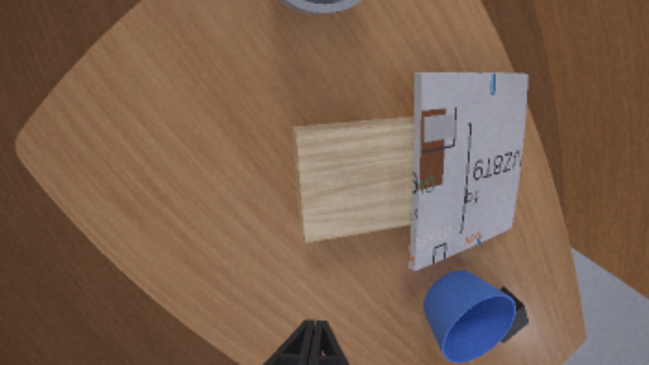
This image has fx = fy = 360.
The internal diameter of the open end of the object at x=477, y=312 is 7 cm.
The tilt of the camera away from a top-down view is 23°.
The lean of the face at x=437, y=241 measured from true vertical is 77°.
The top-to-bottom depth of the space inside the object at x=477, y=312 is 4 cm.
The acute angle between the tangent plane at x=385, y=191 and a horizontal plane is 0°.
